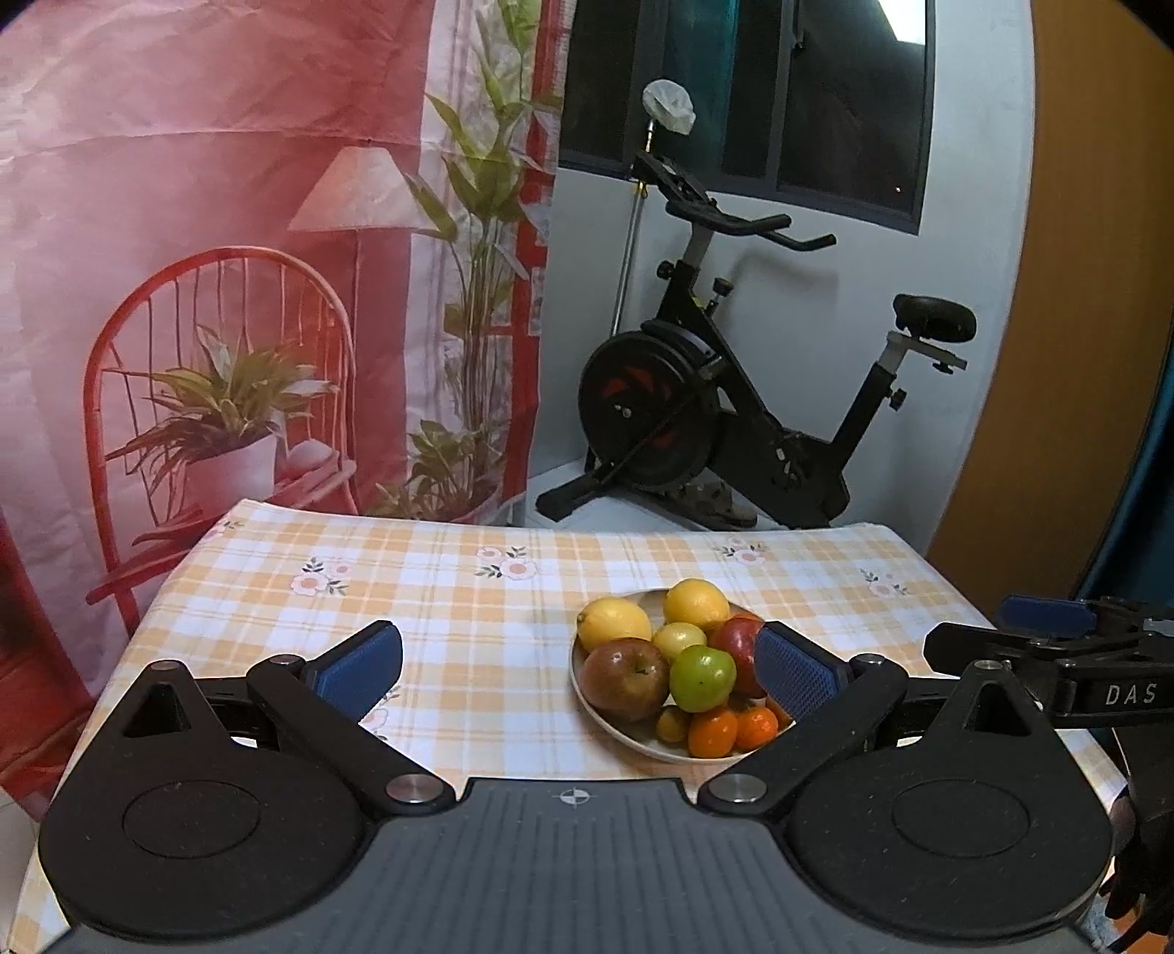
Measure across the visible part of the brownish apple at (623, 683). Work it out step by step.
Actual size: about 5.8 cm
Edge pixels: (623, 638), (623, 721)
Apparent size = 721 - 638 = 83 px
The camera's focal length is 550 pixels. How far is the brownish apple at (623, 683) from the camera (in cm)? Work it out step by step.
Depth = focal length * actual size / apparent size = 550 * 5.8 / 83 = 38.4 cm
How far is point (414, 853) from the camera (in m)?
0.048
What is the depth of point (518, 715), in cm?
38.8
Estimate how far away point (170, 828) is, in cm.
4.2
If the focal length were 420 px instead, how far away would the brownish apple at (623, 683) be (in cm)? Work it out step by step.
Depth = focal length * actual size / apparent size = 420 * 5.8 / 83 = 29.3 cm
